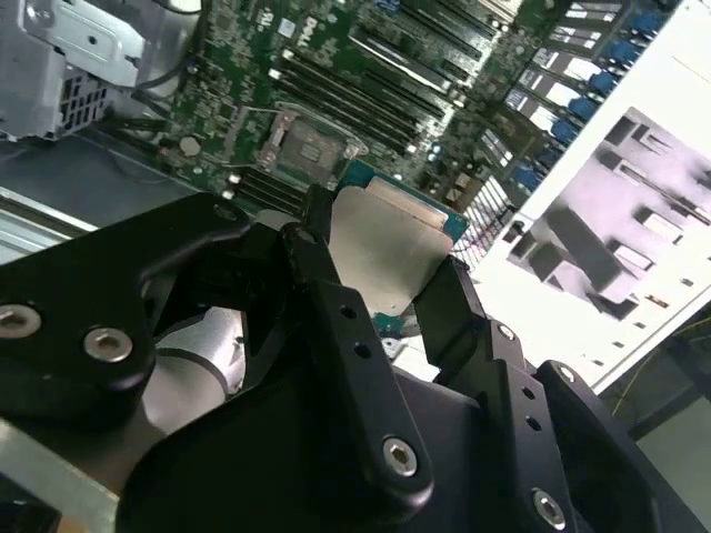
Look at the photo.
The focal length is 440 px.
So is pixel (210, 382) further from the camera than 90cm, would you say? no
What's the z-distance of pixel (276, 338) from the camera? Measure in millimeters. 95mm
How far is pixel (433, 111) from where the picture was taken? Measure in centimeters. 43.4cm
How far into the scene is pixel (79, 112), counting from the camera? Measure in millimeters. 404mm
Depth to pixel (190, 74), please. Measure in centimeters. 42.0cm
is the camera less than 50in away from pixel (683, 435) no
